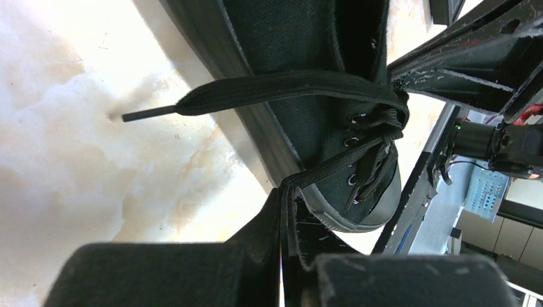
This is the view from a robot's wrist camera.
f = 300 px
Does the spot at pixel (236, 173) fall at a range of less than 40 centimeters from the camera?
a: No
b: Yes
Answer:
b
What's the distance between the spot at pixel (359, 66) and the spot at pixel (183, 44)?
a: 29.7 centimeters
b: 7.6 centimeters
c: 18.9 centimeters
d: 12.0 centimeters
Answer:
b
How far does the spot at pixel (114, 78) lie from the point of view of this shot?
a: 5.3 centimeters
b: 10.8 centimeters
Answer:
b
